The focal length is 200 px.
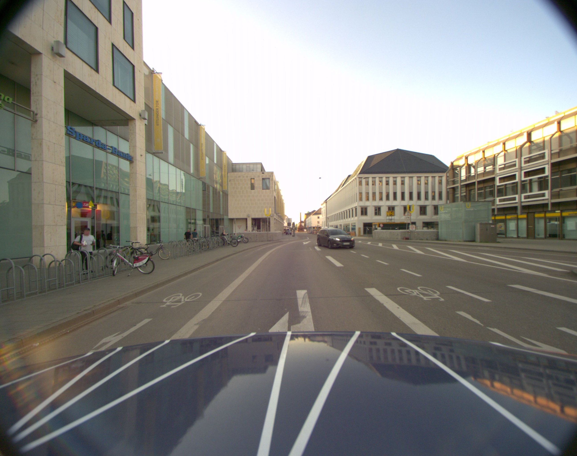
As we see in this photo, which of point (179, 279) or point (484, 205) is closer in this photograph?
point (179, 279)

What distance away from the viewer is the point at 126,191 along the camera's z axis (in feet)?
55.2

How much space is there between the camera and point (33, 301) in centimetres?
506

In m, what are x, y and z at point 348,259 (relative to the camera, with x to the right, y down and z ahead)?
(2.93, 1.45, 10.08)

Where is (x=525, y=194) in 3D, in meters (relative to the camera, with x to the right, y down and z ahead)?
(26.31, -3.96, 22.65)

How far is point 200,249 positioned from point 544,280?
621 inches

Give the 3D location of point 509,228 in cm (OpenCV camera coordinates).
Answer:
(2764, -22, 2544)

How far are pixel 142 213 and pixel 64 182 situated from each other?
4.95m

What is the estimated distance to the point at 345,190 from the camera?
53.6m

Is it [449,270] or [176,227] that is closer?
[449,270]

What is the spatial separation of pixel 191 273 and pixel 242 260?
357cm

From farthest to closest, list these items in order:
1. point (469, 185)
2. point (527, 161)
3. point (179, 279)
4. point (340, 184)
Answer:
point (340, 184), point (469, 185), point (527, 161), point (179, 279)

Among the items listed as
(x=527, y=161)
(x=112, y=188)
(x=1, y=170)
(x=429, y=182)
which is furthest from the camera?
(x=429, y=182)

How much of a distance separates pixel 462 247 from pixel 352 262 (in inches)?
469

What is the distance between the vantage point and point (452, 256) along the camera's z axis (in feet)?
33.9

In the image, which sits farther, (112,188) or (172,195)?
(172,195)

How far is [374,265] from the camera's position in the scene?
8.34 m

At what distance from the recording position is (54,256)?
8932mm

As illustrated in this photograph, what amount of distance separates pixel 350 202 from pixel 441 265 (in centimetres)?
4356

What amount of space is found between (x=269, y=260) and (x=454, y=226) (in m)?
23.6

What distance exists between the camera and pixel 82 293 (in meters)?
5.60

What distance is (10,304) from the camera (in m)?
4.46

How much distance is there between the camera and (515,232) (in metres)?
25.0
